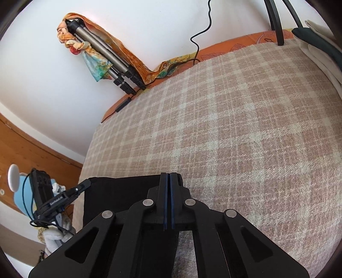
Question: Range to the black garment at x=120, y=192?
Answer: Roughly 0.178 m.

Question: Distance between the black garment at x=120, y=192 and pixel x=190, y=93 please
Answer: Just about 0.190 m.

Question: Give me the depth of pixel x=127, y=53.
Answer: 0.253 m or so.

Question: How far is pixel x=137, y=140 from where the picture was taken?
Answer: Roughly 0.231 m.

